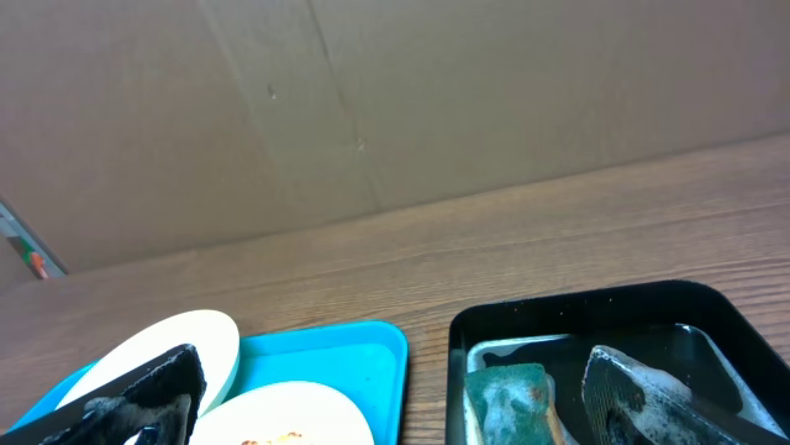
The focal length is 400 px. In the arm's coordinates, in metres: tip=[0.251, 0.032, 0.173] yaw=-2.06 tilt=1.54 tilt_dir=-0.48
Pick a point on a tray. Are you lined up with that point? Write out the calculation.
Tray: at (333, 359)
Where the gripper would land if lowered vertically: below the picture
Gap right in the picture ≈ -0.113 m
Gap up in the picture ≈ 0.213 m
Picture right, in the arm's axes = (cos(yaw), sin(yaw)) = (cos(-2.06), sin(-2.06)) = (-0.470, -0.883)
Picture up, in the arm's axes = (-sin(yaw), cos(yaw)) = (0.883, -0.470)
Move = gap right × picture right + gap up × picture up = -0.113 × (-0.470, -0.883) + 0.213 × (0.883, -0.470) = (0.241, 0.000) m
Goal = tip + move = (0.251, 0.032) + (0.241, 0.000) = (0.492, 0.032) m
Distance to move = √(0.241² + 0.000²) = 0.241 m
Lined up (within 0.02 m)? 0.241 ≥ 0.02, so no
